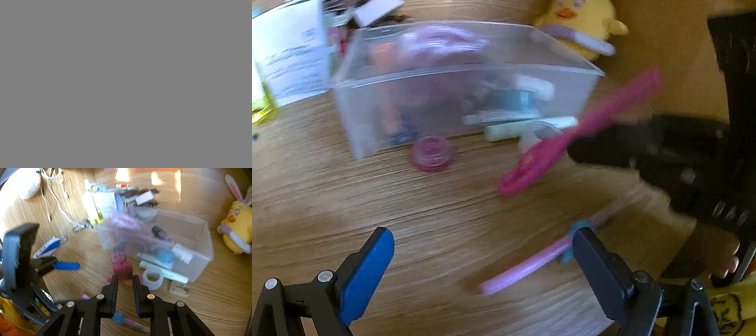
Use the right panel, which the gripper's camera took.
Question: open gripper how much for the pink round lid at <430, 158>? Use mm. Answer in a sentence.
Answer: The breadth of the pink round lid at <430, 158> is about 34 mm.

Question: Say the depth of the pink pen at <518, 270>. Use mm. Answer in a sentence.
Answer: The pink pen at <518, 270> sits 129 mm from the camera.

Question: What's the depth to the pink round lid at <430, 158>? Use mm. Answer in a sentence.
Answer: In this image, the depth of the pink round lid at <430, 158> is roughly 176 mm.

